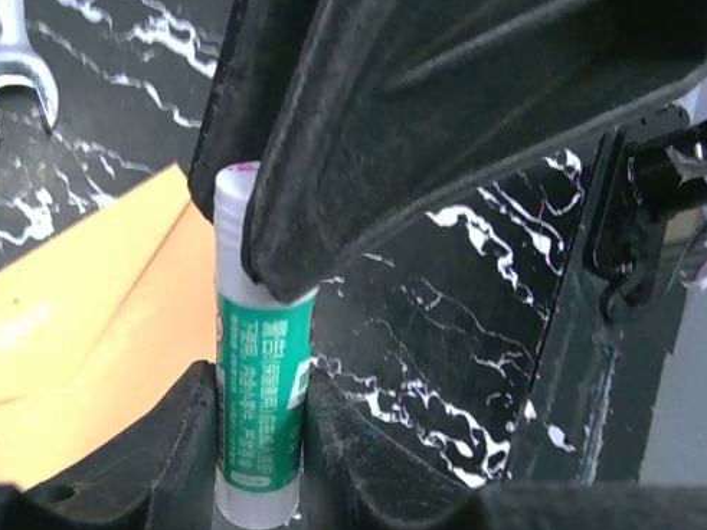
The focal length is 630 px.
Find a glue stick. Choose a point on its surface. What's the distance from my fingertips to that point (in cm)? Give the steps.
Where the fingertips would meet: at (259, 375), depth ≈ 14.9 cm
Glue stick: at (261, 323), depth ≈ 11.1 cm
Forward = object depth - fingertip depth = 11.1 - 14.9 = -3.8 cm
Right of the fingertips ≈ 0.1 cm
Down from the fingertips ≈ -1.4 cm
Distance = sqrt(forward^2 + right^2 + down^2) = sqrt((-3.8)^2 + 0.1^2 + (-1.4)^2) = 4.1 cm
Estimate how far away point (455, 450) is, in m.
0.386
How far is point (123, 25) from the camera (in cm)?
33.2
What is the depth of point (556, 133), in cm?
10.1
